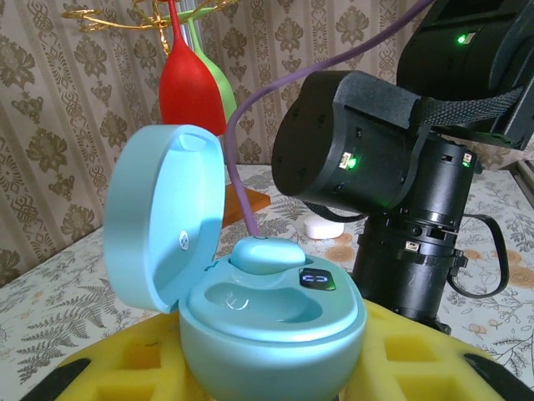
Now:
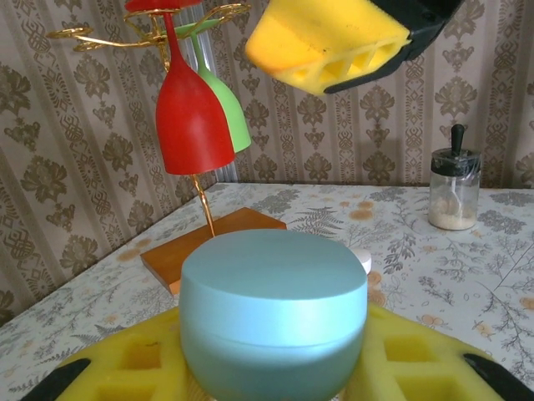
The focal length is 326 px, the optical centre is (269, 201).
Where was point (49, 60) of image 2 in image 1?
[52, 39]
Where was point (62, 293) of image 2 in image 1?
[65, 255]
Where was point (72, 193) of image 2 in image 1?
[71, 165]
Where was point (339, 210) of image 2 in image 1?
hidden
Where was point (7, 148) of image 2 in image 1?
[14, 119]
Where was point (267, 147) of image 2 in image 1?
[252, 131]
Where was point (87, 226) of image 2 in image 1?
[85, 197]
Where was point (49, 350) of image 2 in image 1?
[59, 298]
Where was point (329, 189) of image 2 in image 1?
hidden
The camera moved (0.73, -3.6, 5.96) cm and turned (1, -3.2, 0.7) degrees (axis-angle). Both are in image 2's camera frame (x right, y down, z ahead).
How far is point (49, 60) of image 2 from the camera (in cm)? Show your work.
Match in image 1: (52, 39)
Lens distortion: small
With the camera's turn undone = (52, 39) rotated by (-1, 3.2, -0.7) degrees = (77, 54)
Disparity in x = 77 − 49 = 28 px
Pixels from centre = 77 − 269 = -192 px
Depth = (focal length × move right − pixels from centre × move ahead) ÷ disparity = (326 × 0.73 − (-192) × 5.96) ÷ 28 = (237.98 − (-1144.32)) ÷ 28 = 1382.3 ÷ 28 = 49.4 cm
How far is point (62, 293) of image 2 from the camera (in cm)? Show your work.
Match in image 1: (65, 255)
Lens distortion: small
With the camera's turn undone = (65, 255) rotated by (-1, 3.2, -0.7) degrees = (90, 261)
Disparity in y = 261 − 293 = -32 px
Pixels from centre = 261 − 201 = 60 px
Depth = (focal length × move down − pixels from centre × move ahead) ÷ disparity = (326 × (-3.6) − 60 × 5.96) ÷ (-32) = (-1173.6 − 357.6) ÷ (-32) = -1531.2 ÷ (-32) = 47.9 cm
